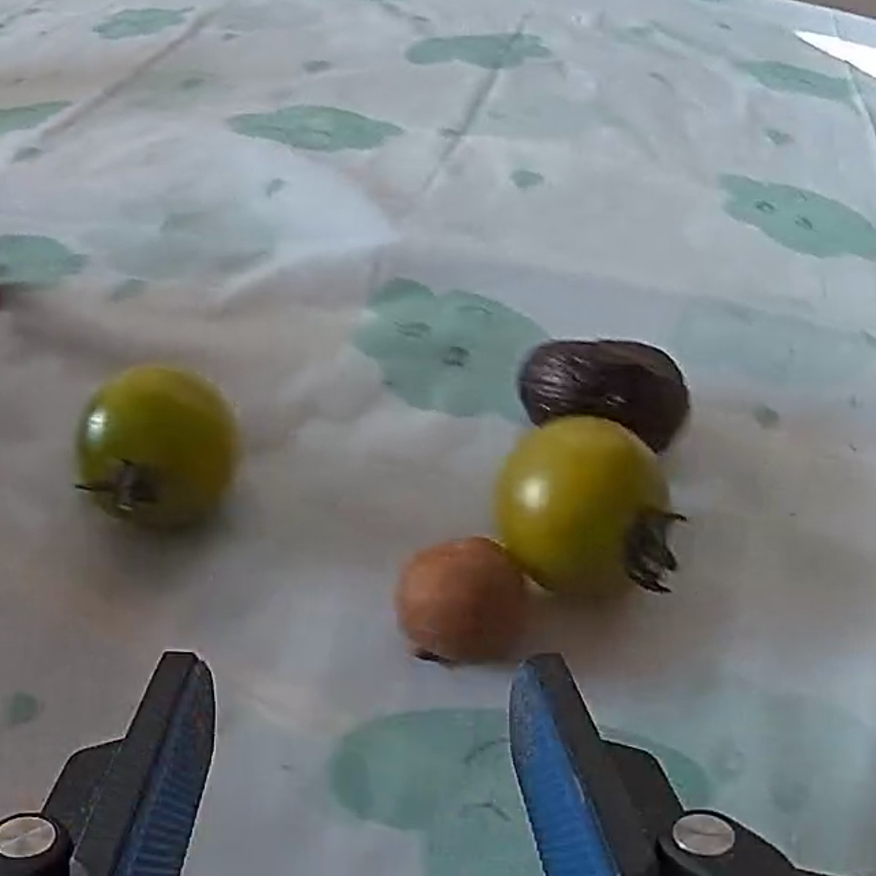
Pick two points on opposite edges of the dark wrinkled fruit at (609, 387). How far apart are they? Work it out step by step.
Actual span ≈ 3.8 cm
Opposite edges: (523, 367), (688, 406)
Span in pixels = √((688 - 523)² + (406 - 367)²) = 170 px
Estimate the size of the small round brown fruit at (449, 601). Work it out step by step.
Actual span ≈ 2.4 cm
Opposite edges: (396, 607), (527, 593)
Span in pixels = √((527 - 396)² + (607 - 593)²) = 132 px
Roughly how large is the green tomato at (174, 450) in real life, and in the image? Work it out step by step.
Actual span ≈ 3.5 cm
Opposite edges: (80, 420), (233, 470)
Span in pixels = √((233 - 80)² + (470 - 420)²) = 161 px
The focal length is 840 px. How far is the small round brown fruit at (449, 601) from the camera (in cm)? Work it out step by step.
Depth = focal length × actual span / span in pixels = 840 × 2.4 / 132 = 15.3 cm
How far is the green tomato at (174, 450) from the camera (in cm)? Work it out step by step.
Depth = focal length × actual span / span in pixels = 840 × 3.5 / 161 = 18.3 cm
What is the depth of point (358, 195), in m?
0.269
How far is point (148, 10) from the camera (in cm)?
43.7
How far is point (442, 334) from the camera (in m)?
0.222
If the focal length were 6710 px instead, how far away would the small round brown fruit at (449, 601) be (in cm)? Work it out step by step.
Depth = focal length × actual span / span in pixels = 6710 × 2.4 / 132 = 122.0 cm
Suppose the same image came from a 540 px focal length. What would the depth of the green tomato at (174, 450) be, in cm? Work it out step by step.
Depth = focal length × actual span / span in pixels = 540 × 3.5 / 161 = 11.7 cm
